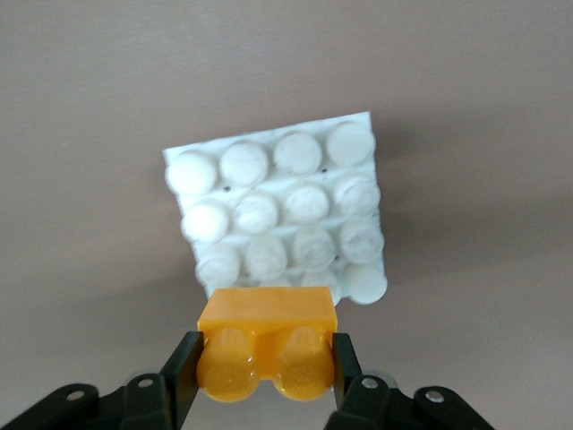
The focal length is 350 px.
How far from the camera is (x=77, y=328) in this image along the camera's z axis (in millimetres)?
260

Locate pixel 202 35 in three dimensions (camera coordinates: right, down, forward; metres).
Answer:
(-0.049, -0.103, 0.194)

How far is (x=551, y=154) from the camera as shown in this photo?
0.232 meters

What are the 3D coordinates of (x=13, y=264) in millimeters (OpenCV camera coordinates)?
(-191, 32, 238)

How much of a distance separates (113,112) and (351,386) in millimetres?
196

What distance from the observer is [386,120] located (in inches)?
8.61

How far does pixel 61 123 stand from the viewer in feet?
0.678

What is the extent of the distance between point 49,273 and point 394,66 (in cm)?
26.8

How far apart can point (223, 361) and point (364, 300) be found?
0.418 ft

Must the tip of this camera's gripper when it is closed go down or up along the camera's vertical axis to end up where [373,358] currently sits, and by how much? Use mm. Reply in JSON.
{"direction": "down", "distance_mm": 54}

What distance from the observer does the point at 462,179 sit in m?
0.235

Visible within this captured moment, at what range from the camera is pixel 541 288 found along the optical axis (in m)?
0.272

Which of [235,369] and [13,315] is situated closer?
[235,369]

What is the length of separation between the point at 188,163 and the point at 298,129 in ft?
0.225

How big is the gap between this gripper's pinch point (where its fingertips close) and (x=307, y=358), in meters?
0.028

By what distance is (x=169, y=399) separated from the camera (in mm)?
115

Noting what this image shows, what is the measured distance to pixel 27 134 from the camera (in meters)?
0.208

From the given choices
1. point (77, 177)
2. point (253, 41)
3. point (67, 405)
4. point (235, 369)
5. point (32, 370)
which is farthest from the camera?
point (32, 370)

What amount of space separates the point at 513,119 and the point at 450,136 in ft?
0.135

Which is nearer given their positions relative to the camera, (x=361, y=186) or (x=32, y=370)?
(x=361, y=186)

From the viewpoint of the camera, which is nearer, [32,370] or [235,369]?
[235,369]

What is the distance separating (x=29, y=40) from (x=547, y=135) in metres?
0.319

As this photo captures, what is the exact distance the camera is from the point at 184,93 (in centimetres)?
20.6

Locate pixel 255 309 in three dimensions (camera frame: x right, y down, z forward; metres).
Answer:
(-0.016, 0.044, 0.167)

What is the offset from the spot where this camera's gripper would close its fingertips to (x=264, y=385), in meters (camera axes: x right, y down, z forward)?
(-0.011, 0.079, 0.128)

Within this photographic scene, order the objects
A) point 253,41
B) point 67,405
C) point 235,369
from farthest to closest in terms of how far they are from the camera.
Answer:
point 253,41
point 235,369
point 67,405

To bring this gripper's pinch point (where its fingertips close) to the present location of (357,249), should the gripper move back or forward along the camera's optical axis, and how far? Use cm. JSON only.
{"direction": "forward", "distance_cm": 5.9}
